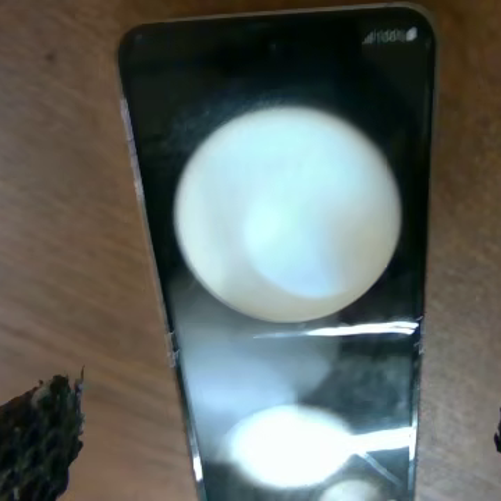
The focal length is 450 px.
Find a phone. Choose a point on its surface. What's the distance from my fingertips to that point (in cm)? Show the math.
Where the fingertips would meet: pixel (294, 411), depth ~ 9.5 cm
Phone: pixel (277, 102), depth ~ 10.7 cm
Ahead = object depth - fingertip depth = 10.7 - 9.5 = 1.2 cm
Right of the fingertips ~ -0.4 cm
Down from the fingertips ~ -6.9 cm
Distance = sqrt(ahead**2 + right**2 + down**2) = sqrt(1.2**2 + (-0.4)**2 + (-6.9)**2) = 7.0 cm
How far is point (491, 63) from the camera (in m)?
0.112
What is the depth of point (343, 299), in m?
0.125
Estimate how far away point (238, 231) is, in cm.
11.9
